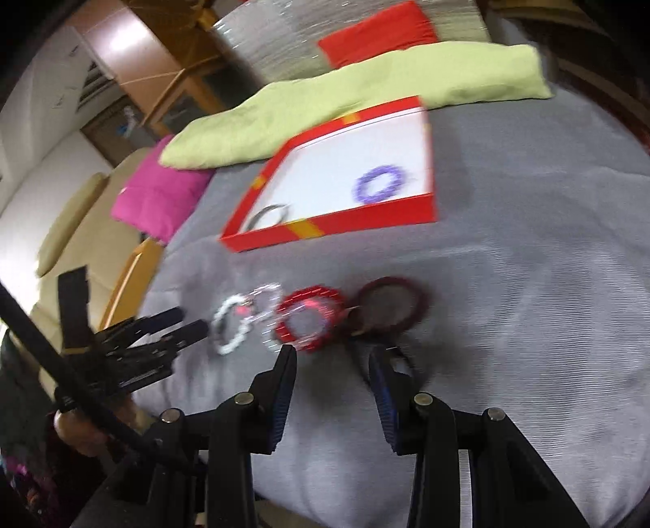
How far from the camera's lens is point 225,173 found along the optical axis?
57.1cm

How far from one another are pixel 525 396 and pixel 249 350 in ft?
0.74

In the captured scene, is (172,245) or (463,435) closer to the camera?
(463,435)

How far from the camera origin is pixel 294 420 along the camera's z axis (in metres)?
0.17

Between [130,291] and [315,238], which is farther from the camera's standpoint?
[130,291]

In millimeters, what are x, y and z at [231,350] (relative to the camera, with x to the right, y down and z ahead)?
(-99, 66, 235)

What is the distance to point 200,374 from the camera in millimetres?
245

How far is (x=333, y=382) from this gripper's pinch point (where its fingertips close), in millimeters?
50

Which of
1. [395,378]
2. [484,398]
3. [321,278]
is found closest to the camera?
[395,378]

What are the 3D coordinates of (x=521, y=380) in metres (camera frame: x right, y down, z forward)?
(0.114, 0.056, 0.107)

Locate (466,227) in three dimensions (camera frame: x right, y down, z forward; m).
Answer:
(0.112, -0.048, 0.178)

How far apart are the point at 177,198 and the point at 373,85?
1.818 ft

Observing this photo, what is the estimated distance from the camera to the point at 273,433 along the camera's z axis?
0.234ft

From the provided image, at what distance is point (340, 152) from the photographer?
0.34 meters

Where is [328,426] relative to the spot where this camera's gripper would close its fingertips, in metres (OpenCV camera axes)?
(-0.002, 0.060, 0.024)

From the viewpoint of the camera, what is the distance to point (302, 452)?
15.1 cm

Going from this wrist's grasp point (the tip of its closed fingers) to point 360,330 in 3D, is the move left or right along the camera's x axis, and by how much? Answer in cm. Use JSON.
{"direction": "right", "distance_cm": 2.1}

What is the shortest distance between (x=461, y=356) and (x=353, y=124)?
39.9 centimetres

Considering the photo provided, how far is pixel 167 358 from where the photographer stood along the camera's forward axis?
0.17 meters

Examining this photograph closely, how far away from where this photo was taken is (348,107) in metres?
0.36

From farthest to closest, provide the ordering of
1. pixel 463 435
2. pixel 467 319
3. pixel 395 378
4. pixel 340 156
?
1. pixel 340 156
2. pixel 467 319
3. pixel 395 378
4. pixel 463 435

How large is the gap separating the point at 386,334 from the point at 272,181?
343 mm

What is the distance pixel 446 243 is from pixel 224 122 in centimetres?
60.6

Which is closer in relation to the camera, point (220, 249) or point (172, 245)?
point (220, 249)

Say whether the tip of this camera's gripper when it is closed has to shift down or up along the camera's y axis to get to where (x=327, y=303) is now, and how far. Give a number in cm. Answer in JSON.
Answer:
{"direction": "up", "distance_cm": 2.3}

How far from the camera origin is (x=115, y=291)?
0.55 meters

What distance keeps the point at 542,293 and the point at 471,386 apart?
8.0cm
